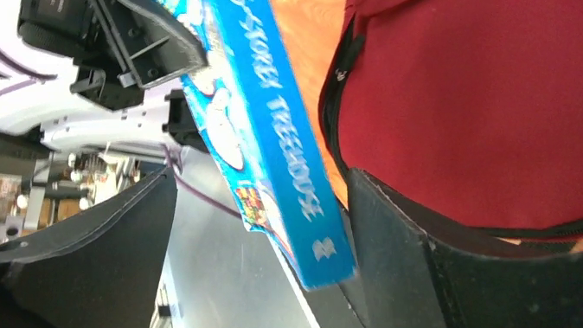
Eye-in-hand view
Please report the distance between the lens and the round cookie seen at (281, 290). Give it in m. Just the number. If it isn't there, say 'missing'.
missing

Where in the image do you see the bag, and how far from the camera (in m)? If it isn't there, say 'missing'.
(486, 73), 0.228 meters

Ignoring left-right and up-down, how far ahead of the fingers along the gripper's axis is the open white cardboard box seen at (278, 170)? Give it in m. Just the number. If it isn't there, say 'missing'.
missing

